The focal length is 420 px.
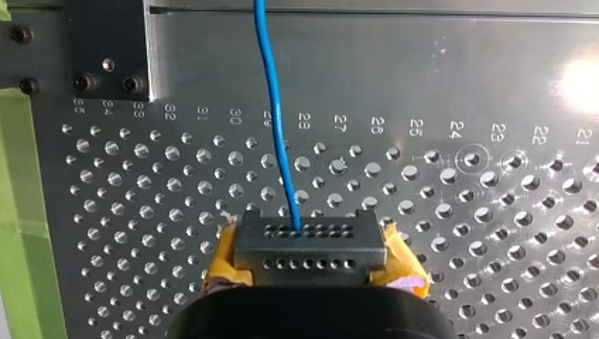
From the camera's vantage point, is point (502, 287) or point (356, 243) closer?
point (356, 243)

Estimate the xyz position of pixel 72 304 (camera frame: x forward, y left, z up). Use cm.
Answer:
(30.7, 16.4, -8.8)

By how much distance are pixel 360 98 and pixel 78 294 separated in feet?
0.79

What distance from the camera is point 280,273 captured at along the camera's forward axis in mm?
114

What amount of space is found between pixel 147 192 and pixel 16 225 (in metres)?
0.11

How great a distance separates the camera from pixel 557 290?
0.770 ft

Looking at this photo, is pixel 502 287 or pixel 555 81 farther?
pixel 502 287

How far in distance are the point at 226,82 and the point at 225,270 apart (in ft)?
0.49

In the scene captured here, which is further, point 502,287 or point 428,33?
point 502,287

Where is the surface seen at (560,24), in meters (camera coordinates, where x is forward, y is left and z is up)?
(0.197, -0.120, 0.073)

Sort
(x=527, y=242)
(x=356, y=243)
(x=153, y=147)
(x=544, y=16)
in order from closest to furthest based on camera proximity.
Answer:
(x=356, y=243)
(x=544, y=16)
(x=527, y=242)
(x=153, y=147)

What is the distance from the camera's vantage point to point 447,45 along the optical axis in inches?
8.24

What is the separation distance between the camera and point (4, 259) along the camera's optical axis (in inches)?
12.07

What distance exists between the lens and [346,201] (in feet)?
0.80

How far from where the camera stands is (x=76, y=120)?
0.861ft

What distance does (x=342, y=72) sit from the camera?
22.3 cm

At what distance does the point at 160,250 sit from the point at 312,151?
12.3 cm

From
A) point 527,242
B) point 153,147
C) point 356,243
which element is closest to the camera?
point 356,243

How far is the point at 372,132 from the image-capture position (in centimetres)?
22.9

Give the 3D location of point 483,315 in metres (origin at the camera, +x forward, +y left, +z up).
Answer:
(0.247, -0.105, -0.078)

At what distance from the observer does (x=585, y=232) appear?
8.75 inches

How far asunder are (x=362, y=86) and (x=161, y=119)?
11.8 centimetres

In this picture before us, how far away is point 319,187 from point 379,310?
6.63 inches
